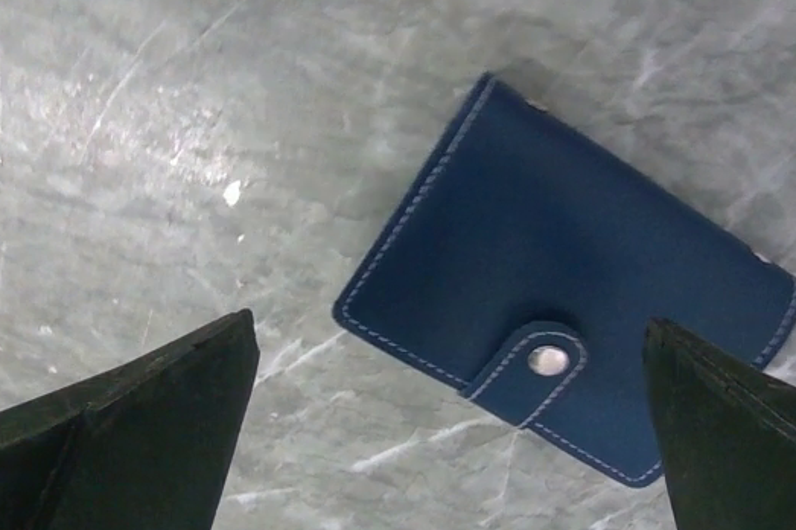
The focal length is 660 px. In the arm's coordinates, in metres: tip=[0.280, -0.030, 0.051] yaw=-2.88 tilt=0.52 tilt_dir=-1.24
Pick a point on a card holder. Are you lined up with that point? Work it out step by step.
Card holder: pixel (536, 250)
Where the gripper would land: (451, 292)
Error right in the picture ≈ 0.022 m
Error up in the picture ≈ 0.011 m
Picture right, in the arm's axes = (cos(yaw), sin(yaw)) = (cos(-2.88), sin(-2.88)) = (-0.966, -0.259)
Picture up, in the arm's axes = (-sin(yaw), cos(yaw)) = (0.259, -0.966)
Move = error right · picture right + error up · picture up = 0.022 · (-0.966, -0.259) + 0.011 · (0.259, -0.966) = (-0.018, -0.016) m
New position = tip + move = (0.280, -0.030) + (-0.018, -0.016) = (0.262, -0.046) m
Length of the move = √((-0.018)² + (-0.016)²) = 0.024 m
Lined up (within 0.02 m)? 0.024 ≥ 0.02, so no
